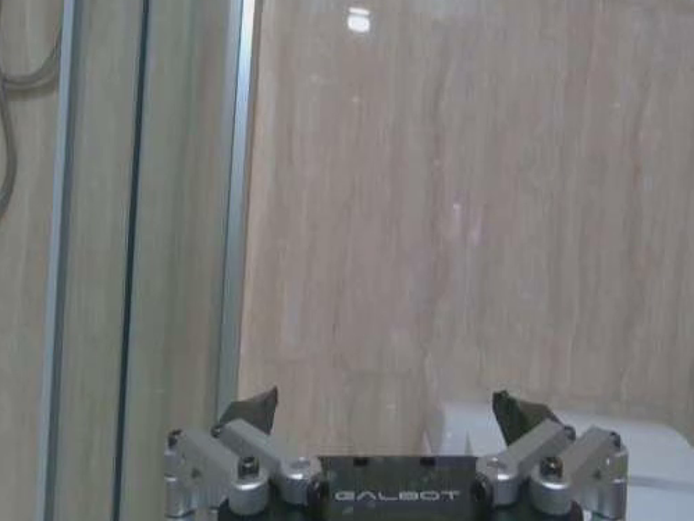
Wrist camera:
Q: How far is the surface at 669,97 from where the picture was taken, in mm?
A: 873 millimeters
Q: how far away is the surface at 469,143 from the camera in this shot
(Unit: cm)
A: 87.3 centimeters
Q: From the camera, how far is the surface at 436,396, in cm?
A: 85.8 centimeters
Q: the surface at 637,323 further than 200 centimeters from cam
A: No
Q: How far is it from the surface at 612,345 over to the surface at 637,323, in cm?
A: 6.2 centimeters
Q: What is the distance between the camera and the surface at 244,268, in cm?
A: 87.9 centimeters
